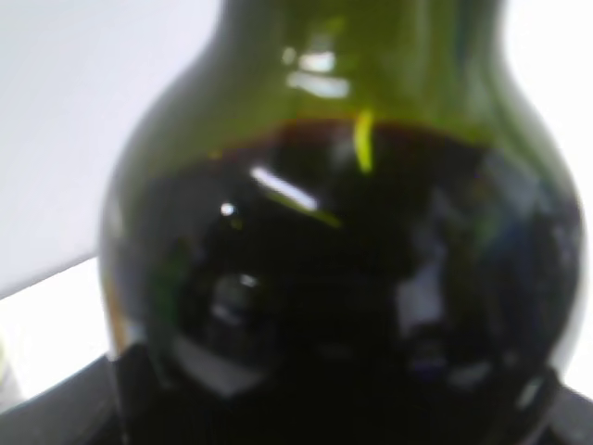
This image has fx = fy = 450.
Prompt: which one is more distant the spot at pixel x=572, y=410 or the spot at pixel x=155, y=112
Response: the spot at pixel x=155, y=112

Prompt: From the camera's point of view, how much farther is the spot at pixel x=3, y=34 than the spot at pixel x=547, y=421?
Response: 20.0 centimetres

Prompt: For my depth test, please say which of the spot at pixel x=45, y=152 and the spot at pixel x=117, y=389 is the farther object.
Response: the spot at pixel x=45, y=152

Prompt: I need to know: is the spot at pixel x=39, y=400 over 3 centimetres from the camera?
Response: yes

